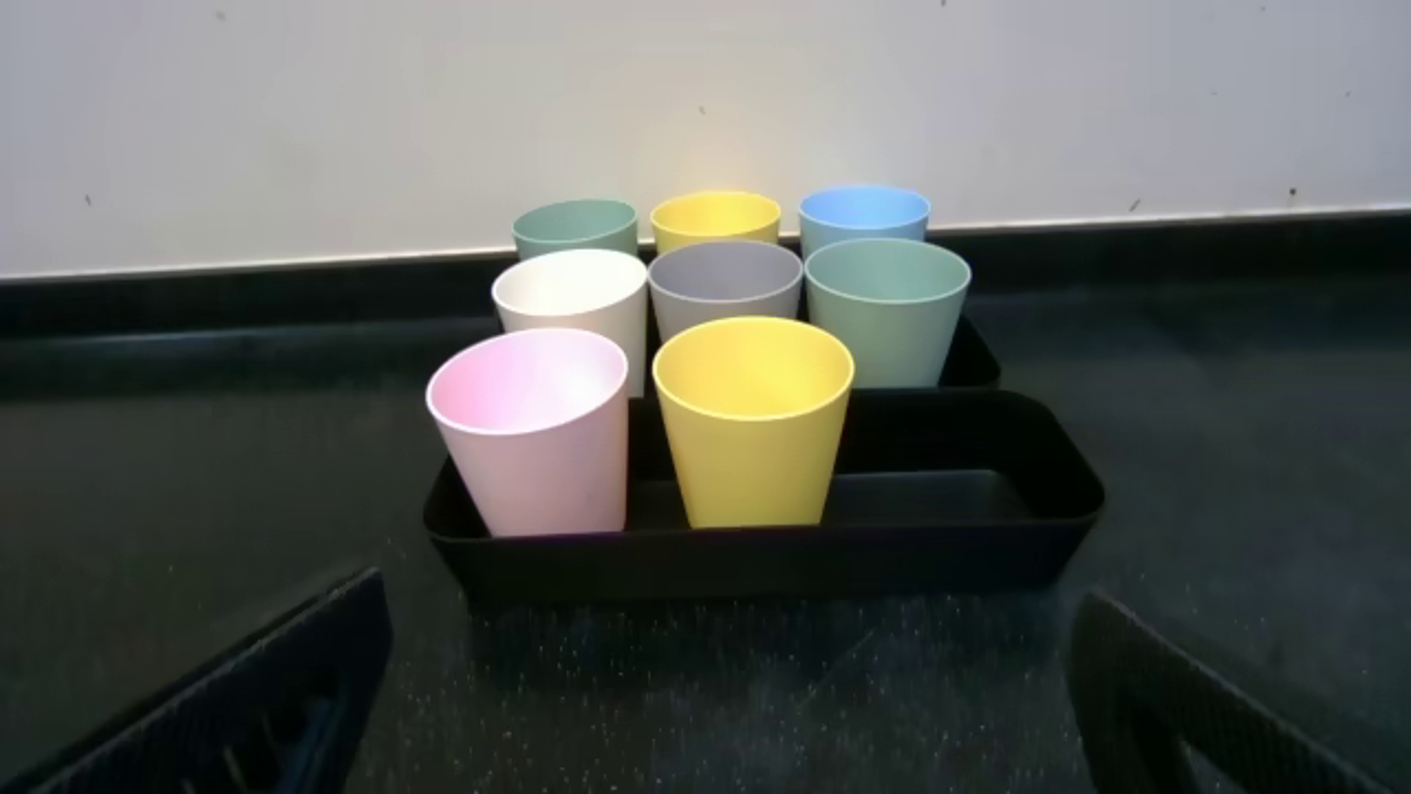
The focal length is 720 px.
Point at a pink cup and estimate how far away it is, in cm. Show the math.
Location: (525, 393)
Edge pixels: (526, 331), (526, 534)
Apparent span = 534 - 331 = 203 px
Real span ≈ 8.0 cm
Depth = focal length * real span / apparent span = 720 * 8.0 / 203 = 28.4 cm
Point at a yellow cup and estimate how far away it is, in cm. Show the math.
Location: (752, 373)
Edge pixels: (754, 318), (754, 523)
Apparent span = 523 - 318 = 205 px
Real span ≈ 8.5 cm
Depth = focal length * real span / apparent span = 720 * 8.5 / 205 = 29.9 cm
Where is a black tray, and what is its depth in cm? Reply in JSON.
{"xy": [966, 488], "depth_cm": 33.0}
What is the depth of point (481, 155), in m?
0.45
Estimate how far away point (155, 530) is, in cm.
34.5
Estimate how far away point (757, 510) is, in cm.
27.0
